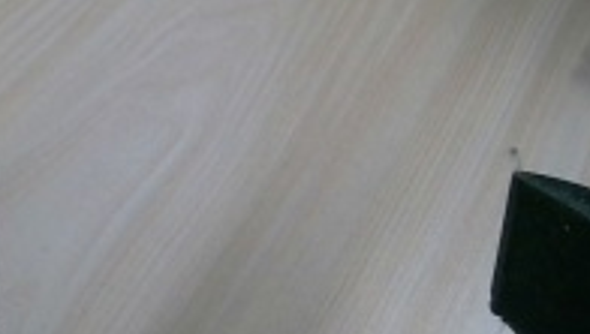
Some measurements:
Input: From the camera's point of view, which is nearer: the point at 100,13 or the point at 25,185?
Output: Of the point at 100,13 and the point at 25,185, the shallower in depth is the point at 25,185.
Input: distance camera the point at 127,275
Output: The picture puts the point at 127,275 at a depth of 7.6 inches.
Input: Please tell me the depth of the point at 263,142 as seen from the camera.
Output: Measured from the camera, the point at 263,142 is 9.0 inches away.
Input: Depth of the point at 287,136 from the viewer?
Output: In camera coordinates, the point at 287,136 has a depth of 9.1 inches.
